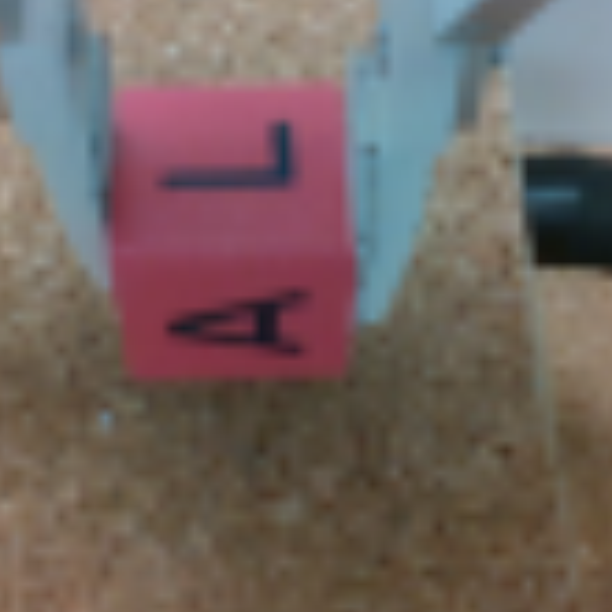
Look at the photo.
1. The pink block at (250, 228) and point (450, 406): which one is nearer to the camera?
The pink block at (250, 228).
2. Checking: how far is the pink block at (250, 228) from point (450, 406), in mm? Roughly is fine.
55 mm.
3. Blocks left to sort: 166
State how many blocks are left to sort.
There are 166 blocks left to sort.
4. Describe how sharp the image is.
The image is blurry and low in resolution, with soft edges throughout.
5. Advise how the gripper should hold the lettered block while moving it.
Keep a firm, even grip on its two opposite sides so it doesn't slip or twist.
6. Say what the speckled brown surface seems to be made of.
Cork or particle board
